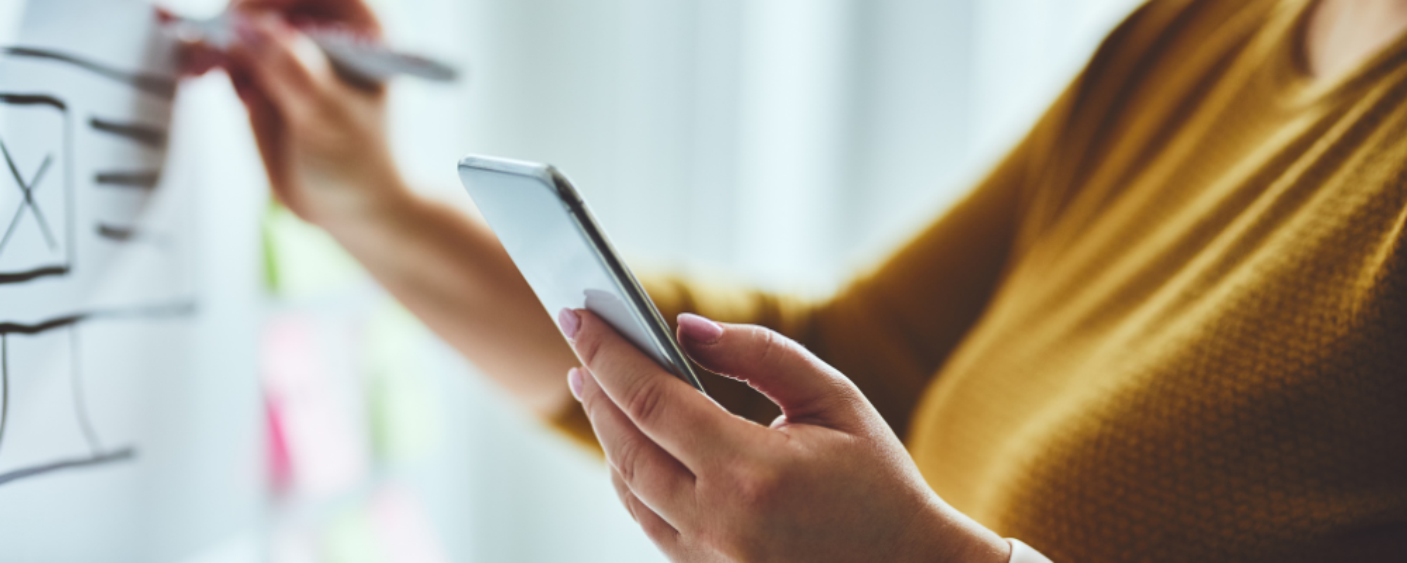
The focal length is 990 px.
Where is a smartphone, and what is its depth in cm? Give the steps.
Position in the image: (569, 254)
Edge pixels: (470, 155), (704, 391)
Apparent span = sqrt((704 - 470)^2 + (391 - 155)^2) = 332 px
True span ≈ 11.5 cm
Distance from the camera = focal length * true span / apparent span = 990 * 11.5 / 332 = 34.3 cm
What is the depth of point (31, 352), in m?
0.434
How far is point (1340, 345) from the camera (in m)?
0.416
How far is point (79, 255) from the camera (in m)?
0.464
